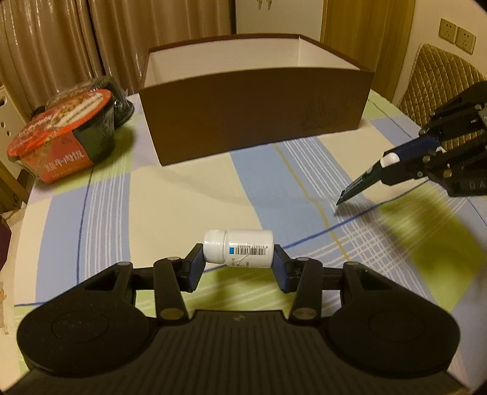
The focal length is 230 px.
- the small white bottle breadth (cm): 2.4
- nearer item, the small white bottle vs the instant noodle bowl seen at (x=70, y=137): small white bottle
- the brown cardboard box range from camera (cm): 24.6
